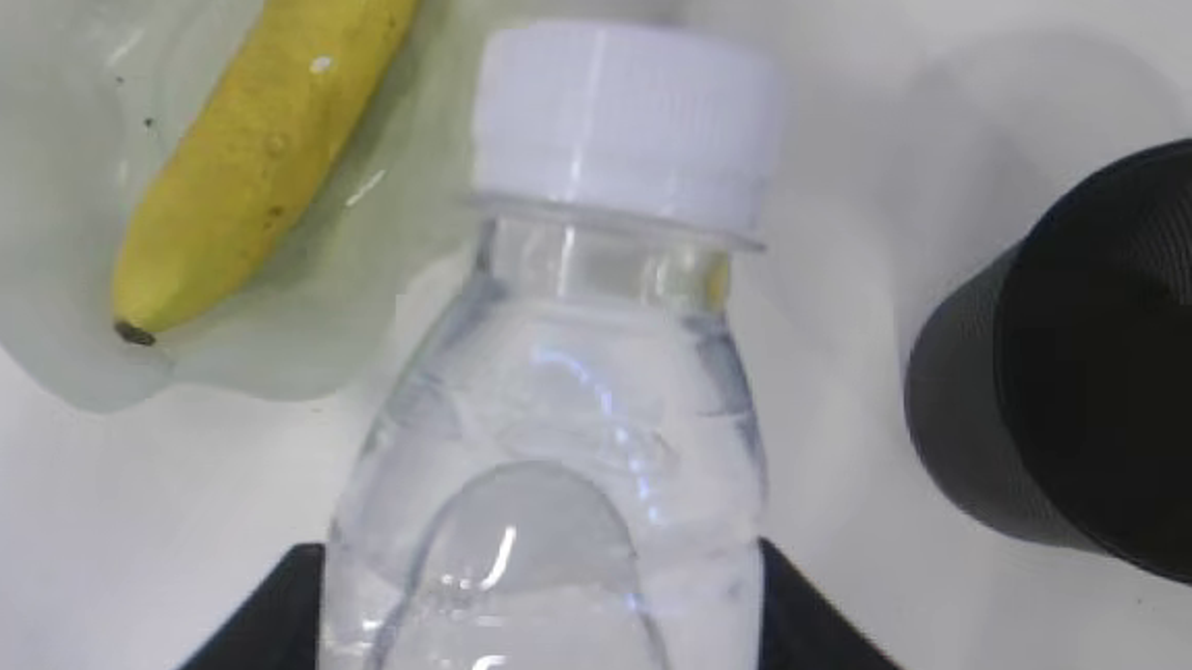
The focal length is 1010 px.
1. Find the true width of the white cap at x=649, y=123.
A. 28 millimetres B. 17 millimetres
B
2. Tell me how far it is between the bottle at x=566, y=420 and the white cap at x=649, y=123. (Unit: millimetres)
30 millimetres
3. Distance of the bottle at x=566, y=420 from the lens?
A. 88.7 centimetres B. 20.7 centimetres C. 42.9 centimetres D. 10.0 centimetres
D
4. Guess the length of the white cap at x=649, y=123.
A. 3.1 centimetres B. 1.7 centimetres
A
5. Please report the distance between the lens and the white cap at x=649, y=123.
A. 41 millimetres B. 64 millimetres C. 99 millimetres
C
